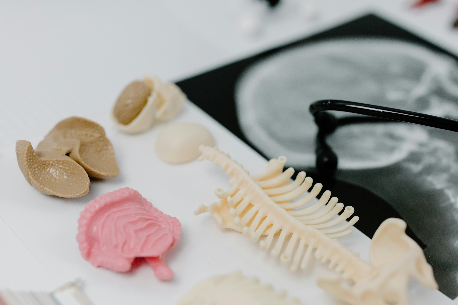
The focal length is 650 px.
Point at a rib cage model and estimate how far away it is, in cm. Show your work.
Position in the image: (274, 216)
Edge pixels: (199, 158), (370, 265)
Apparent size = √((370 − 199)² + (265 − 158)²) = 202 px
Physical size ≈ 9.0 cm
Depth = focal length × physical size / apparent size = 650 × 9.0 / 202 = 29.0 cm
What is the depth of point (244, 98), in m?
0.387
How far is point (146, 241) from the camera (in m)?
0.277
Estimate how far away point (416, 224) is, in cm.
31.0
